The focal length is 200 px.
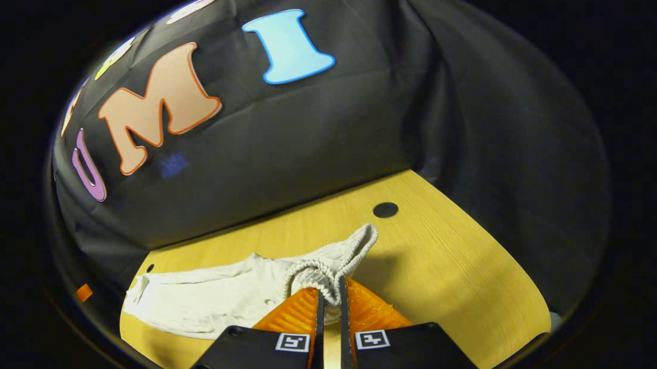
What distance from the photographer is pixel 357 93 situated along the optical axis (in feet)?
1.257

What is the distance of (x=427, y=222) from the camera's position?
0.328 metres

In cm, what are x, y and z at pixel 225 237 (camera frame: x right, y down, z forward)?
(-30.3, 17.0, 47.9)

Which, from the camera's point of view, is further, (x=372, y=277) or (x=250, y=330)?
(x=372, y=277)

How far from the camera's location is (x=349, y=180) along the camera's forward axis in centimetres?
48.4

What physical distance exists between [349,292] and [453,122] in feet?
1.797

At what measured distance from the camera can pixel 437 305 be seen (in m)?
0.176

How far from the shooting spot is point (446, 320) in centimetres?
14.9

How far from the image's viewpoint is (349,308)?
0.276ft

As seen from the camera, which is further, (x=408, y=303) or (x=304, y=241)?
(x=304, y=241)

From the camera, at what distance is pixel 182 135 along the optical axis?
34.5 centimetres

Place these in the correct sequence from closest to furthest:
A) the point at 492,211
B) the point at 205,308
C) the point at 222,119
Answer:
the point at 205,308
the point at 222,119
the point at 492,211

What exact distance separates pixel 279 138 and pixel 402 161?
0.319 m

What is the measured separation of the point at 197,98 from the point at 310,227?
0.445 m

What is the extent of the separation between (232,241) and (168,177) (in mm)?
272

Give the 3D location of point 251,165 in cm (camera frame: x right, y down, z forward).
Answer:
(-17.9, -5.3, 41.9)

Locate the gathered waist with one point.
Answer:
[329,267]

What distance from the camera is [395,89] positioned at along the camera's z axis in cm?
38.9
